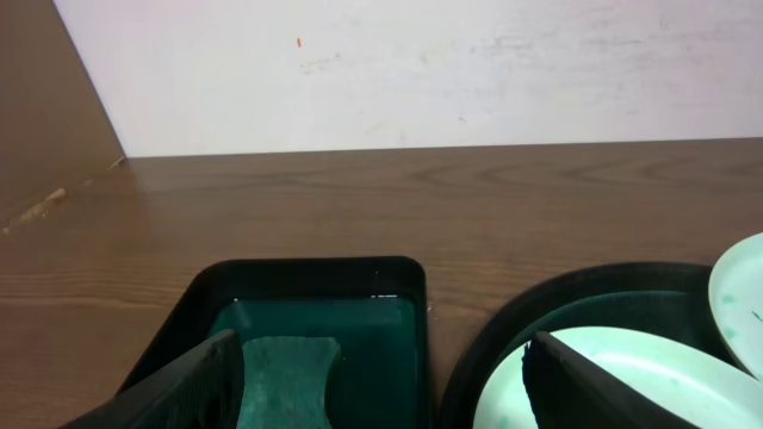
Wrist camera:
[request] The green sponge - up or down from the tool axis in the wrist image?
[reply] down
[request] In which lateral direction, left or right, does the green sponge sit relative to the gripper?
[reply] left
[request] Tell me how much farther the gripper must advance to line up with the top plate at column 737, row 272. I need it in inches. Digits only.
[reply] 6.7
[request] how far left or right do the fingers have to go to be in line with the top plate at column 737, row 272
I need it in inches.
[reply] right by 10.5
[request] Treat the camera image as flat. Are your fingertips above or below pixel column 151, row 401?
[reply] above
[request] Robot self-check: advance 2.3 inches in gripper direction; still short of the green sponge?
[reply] yes
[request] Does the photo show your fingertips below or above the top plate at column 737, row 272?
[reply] below
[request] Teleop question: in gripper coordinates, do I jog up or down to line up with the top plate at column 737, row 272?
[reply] down
